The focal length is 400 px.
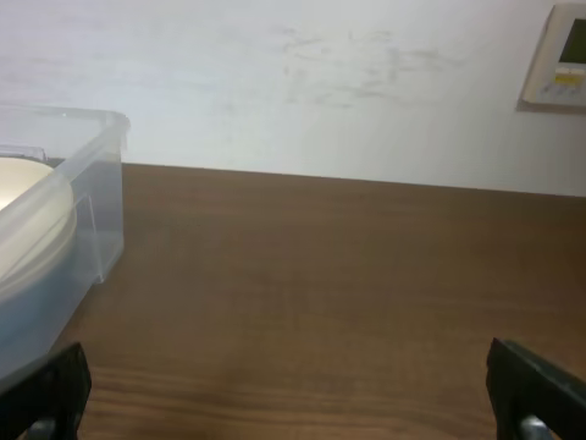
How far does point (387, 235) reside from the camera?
19.25 inches

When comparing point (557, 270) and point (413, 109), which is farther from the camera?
point (413, 109)

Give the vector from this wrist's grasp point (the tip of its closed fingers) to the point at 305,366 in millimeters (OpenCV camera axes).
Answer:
(13, 79, 213)

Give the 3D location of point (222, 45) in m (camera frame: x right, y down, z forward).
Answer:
(-0.095, -0.236, 0.530)

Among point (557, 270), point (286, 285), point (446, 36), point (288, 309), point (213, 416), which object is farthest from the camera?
point (446, 36)

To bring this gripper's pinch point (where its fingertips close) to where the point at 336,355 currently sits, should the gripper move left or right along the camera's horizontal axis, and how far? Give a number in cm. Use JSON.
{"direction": "right", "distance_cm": 3.8}

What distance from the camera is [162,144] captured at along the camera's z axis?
601mm

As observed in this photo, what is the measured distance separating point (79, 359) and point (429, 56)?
558 millimetres

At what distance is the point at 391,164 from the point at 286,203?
0.610 ft

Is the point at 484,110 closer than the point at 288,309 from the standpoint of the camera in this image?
No

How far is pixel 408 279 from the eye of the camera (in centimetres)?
41.6

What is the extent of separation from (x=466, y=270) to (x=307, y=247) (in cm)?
17.6

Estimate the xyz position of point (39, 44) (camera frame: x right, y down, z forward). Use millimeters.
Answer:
(-353, -244, 533)

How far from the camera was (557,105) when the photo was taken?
562 mm

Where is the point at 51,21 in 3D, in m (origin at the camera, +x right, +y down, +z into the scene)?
(-0.326, -0.269, 0.518)

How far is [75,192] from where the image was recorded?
0.922 ft

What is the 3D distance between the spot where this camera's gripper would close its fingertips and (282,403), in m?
0.206

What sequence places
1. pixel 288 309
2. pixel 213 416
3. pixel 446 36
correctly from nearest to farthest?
pixel 213 416 → pixel 288 309 → pixel 446 36

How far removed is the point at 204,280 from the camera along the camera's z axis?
385mm

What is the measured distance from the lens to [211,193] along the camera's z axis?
0.546 metres

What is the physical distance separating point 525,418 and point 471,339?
300mm

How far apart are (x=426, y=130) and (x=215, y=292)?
396 millimetres

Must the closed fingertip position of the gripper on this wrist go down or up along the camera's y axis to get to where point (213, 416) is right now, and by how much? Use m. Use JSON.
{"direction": "down", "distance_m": 0.097}

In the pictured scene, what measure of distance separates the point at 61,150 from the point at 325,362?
321 millimetres

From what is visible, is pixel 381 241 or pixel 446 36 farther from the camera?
pixel 446 36

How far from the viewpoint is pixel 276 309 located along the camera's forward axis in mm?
358

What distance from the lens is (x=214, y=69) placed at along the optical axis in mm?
546
